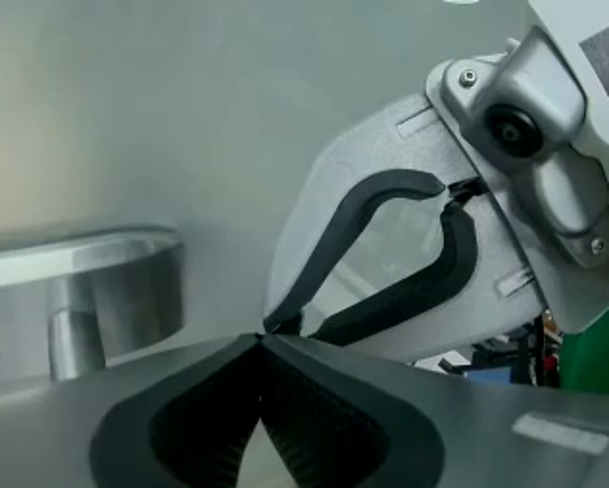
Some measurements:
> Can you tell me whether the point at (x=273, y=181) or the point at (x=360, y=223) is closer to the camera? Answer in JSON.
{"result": "point at (x=360, y=223)"}
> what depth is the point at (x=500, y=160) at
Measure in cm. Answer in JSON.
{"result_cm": 7.7}
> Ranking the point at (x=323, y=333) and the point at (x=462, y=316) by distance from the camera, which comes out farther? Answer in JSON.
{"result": "point at (x=323, y=333)"}
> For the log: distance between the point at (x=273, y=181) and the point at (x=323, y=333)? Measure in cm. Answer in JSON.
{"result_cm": 11.9}
